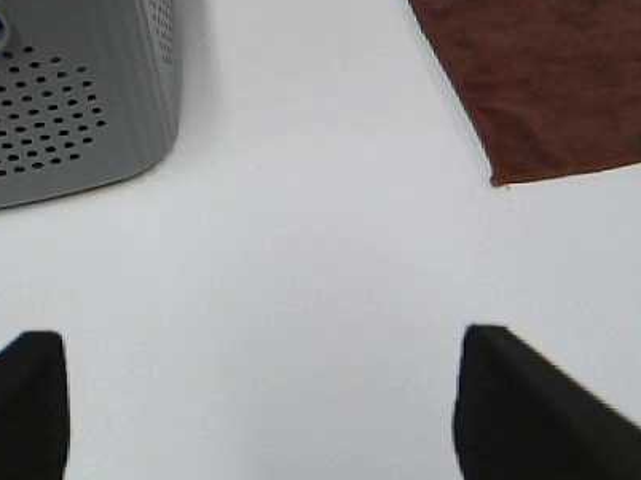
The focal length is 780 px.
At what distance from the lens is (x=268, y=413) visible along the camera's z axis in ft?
1.264

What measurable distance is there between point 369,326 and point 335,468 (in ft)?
0.244

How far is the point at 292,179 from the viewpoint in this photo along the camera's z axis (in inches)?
18.45

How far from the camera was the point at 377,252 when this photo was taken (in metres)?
0.438

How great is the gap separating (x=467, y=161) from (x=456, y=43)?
10.3 centimetres

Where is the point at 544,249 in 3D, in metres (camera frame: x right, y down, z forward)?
(0.120, 0.004, 0.437)

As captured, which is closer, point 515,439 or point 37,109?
point 515,439

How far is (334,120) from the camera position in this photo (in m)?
0.496

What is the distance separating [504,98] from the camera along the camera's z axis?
0.501 m

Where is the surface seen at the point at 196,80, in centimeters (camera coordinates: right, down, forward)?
(-8.3, -10.7, 52.0)

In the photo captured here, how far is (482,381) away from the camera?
113 mm

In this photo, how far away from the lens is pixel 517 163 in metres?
0.471

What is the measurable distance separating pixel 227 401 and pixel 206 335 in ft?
0.124

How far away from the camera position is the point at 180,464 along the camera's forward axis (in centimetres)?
37.2

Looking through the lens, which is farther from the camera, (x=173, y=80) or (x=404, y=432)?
(x=173, y=80)

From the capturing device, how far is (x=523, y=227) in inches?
17.55

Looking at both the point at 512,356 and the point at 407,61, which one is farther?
the point at 407,61

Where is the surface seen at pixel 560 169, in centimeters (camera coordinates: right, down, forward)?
(13.8, -4.1, 46.8)

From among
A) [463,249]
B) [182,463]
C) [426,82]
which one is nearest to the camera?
[182,463]

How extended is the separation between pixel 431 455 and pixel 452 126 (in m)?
0.206

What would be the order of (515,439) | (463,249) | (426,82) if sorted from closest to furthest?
(515,439) → (463,249) → (426,82)

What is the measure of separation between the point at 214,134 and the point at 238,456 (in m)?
0.206
